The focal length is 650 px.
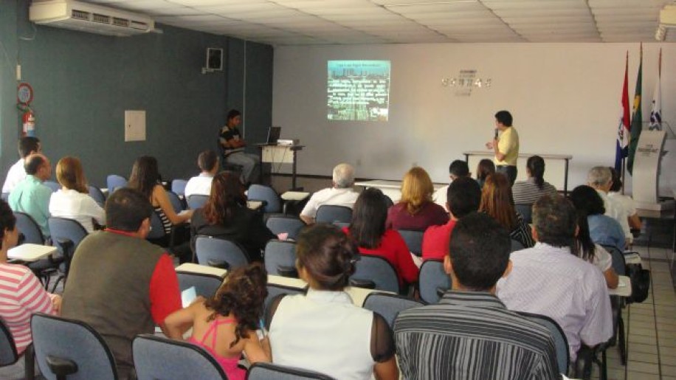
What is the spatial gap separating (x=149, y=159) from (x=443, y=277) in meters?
2.75

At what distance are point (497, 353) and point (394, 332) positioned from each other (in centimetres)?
35

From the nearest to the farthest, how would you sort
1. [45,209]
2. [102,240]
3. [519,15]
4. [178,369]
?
1. [178,369]
2. [102,240]
3. [45,209]
4. [519,15]

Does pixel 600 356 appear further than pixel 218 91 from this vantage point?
No

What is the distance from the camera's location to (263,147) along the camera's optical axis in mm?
11406

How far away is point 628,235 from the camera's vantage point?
211 inches

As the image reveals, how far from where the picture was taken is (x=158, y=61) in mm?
9953

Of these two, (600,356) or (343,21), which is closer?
(600,356)

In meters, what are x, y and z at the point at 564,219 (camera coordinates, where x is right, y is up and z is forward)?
(1.00, -0.13, 2.87)

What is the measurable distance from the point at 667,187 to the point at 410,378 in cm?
1023

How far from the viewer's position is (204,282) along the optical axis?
301 centimetres

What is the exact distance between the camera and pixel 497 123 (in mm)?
8273

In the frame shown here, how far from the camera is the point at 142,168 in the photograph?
5121mm

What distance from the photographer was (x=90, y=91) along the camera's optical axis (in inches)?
344

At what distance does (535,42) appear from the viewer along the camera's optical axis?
36.9 ft

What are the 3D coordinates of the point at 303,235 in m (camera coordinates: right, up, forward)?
(-0.11, -0.15, 2.17)

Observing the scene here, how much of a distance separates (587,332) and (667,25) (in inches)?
189

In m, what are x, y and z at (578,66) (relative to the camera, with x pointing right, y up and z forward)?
(4.08, 2.09, 11.08)

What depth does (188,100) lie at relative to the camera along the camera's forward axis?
10.7m

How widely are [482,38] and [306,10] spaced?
3904 mm

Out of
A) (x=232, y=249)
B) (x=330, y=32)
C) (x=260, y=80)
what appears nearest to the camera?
(x=232, y=249)

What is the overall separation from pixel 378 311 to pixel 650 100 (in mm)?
9795

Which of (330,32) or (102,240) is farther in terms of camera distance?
(330,32)
